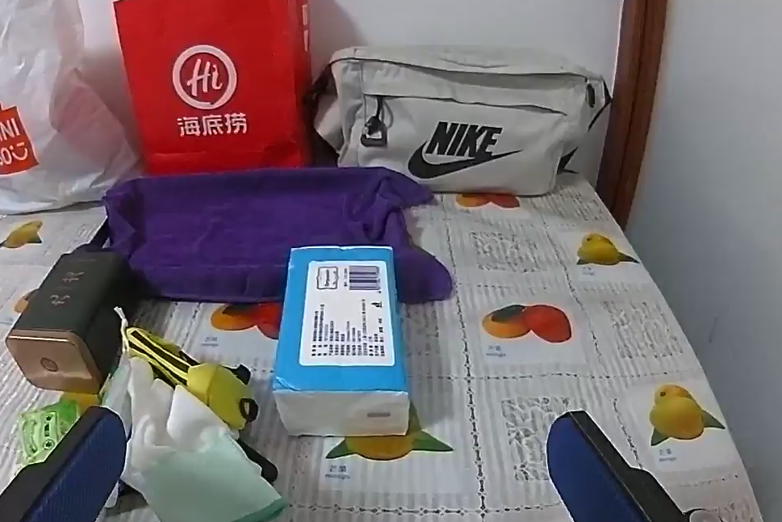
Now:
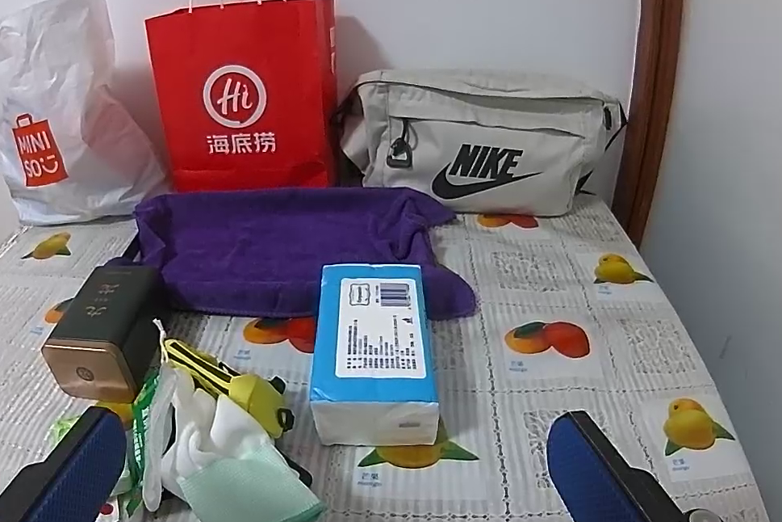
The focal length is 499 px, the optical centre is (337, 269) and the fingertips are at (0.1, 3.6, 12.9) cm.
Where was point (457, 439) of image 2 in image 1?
[430, 430]
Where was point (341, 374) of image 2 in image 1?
[305, 362]
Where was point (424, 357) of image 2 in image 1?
[394, 343]
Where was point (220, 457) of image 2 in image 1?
[176, 450]
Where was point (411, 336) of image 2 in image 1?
[380, 321]
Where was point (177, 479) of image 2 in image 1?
[134, 474]
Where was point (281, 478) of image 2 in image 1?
[240, 472]
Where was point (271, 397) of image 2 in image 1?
[233, 387]
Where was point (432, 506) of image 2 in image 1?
[404, 500]
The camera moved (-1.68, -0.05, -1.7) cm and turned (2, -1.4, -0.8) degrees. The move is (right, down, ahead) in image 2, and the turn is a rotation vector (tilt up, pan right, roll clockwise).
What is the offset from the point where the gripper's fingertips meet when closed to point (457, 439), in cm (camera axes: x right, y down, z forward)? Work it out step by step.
Match in image 1: (430, 430)
Lens distortion: too large to triangulate
Depth by eye ≈ 36.0 cm
Right of the camera ≈ 9.2 cm
Down from the camera ≈ 13.1 cm
From the fingertips = (right, down, depth) − fingertips = (9.2, 13.1, 36.0) − (0.1, 3.6, 12.9) = (9.1, 9.5, 23.1) cm
Would the fingertips close on that exact spot? no
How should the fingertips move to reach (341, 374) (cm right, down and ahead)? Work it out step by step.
Match in image 1: (305, 362)
Lens distortion: small
Without the rotation = (305, 362) rotated by (-2, 1.4, 0.8) degrees = (316, 380)
Disparity in x = 316 − 341 = -25 px
Pixels from centre = 316 − 337 = -21 px
Depth = (focal length × move right − pixels from centre × move ahead) ÷ disparity = (499 × (-1.68) − (-21) × (-1.7)) ÷ (-25) = (-838.32 − 35.7) ÷ (-25) = -874.02 ÷ (-25) = 35.0 cm
Right of the camera = (x − centre x) × depth ÷ focal length = (341 − 337) × 35.0 ÷ 499 = 0.3 cm
Down from the camera = (y − centre y) × depth ÷ focal length = (374 − 269) × 35.0 ÷ 499 = 7.4 cm
From the fingertips = (right, down, depth) − fingertips = (0.3, 7.4, 35.0) − (0.1, 3.6, 12.9) = (0.2, 3.8, 22.1) cm
Would the fingertips close on that exact spot? no
